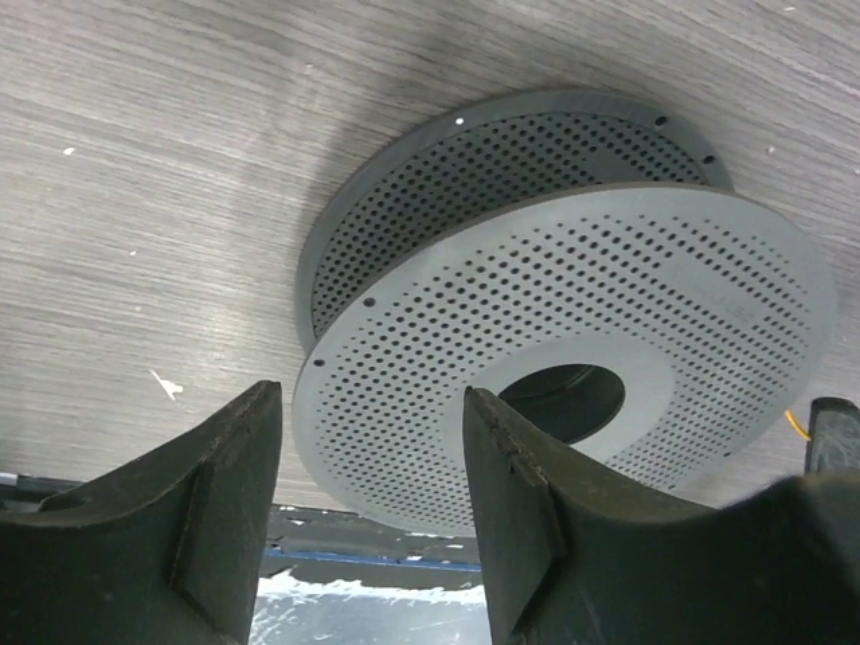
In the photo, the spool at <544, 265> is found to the right of the gripper.
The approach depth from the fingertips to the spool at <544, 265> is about 3.9 centimetres.
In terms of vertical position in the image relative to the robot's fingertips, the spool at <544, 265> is further up.
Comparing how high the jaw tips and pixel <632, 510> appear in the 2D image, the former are higher.
